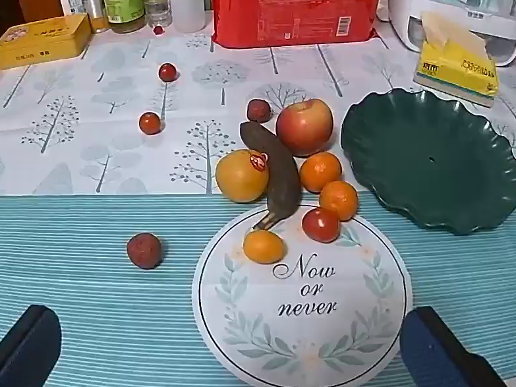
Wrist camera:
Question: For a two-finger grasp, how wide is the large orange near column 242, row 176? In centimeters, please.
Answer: 5.4 centimeters.

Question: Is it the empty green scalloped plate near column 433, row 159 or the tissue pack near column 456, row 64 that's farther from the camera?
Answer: The tissue pack.

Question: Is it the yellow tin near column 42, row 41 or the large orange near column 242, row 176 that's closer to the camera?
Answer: The large orange.

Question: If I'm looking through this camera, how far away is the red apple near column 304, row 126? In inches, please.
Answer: 17.3 inches.

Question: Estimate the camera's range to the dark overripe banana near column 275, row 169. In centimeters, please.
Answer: 42.5 centimeters.

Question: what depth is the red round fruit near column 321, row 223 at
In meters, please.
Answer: 0.379 meters.

